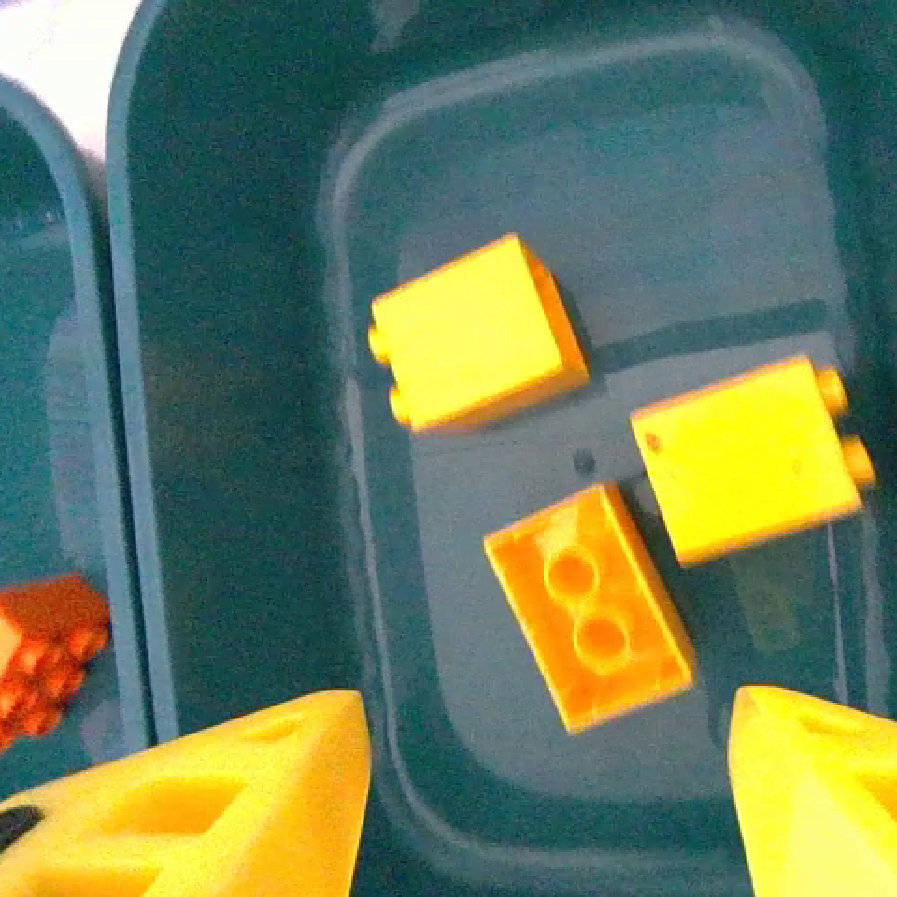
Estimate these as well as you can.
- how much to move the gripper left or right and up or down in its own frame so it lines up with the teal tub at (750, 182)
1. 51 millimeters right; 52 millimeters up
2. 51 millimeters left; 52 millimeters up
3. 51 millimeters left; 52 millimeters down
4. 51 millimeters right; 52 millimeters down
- 1
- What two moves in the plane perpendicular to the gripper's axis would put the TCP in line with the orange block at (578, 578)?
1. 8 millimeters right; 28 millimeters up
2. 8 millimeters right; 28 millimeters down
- 2
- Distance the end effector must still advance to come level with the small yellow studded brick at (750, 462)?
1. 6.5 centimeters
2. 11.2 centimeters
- 1
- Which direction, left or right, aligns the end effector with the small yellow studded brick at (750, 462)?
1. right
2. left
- 1
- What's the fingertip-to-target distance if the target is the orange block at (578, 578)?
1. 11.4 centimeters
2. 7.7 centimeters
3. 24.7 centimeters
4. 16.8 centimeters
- 2
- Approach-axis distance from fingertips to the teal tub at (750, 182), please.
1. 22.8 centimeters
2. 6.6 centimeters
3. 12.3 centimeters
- 3
